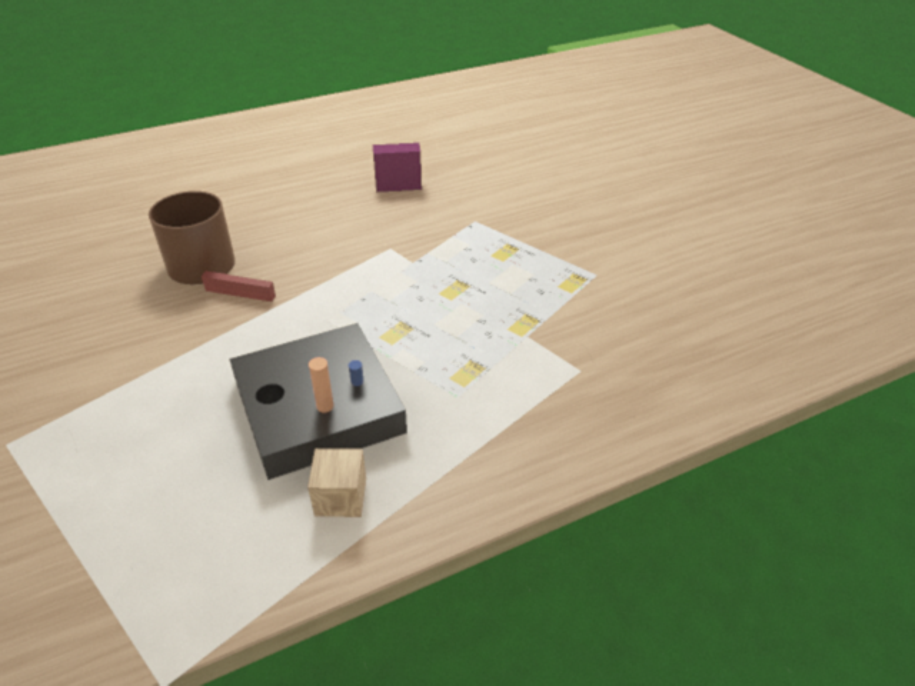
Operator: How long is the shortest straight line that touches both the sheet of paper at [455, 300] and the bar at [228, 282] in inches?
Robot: 3.3 inches
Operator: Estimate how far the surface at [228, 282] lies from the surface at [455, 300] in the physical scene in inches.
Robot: 11.5 inches
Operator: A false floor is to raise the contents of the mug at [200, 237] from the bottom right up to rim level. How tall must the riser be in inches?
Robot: 3.4 inches
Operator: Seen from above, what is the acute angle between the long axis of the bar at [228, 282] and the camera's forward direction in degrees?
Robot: 76°
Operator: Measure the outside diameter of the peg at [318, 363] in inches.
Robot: 0.7 inches
